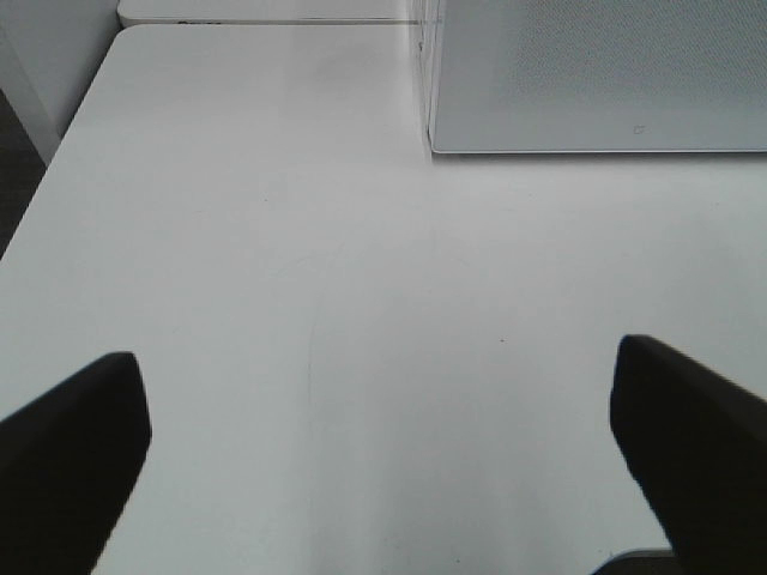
Prompt: Find the left/right offset of the microwave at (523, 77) relative to the tips of the gripper. A rough figure will do. Tell me briefly.
Response: Approximately 12cm right.

Prompt: Determine the vertical component, in the gripper camera image, of the microwave's offset from the gripper's pointing line. A rough figure will do. Tell me briefly.
Response: The microwave is 4cm up.

Prompt: 50cm forward along the gripper axis — would that still leave it short of the microwave? Yes or no?
Response: No

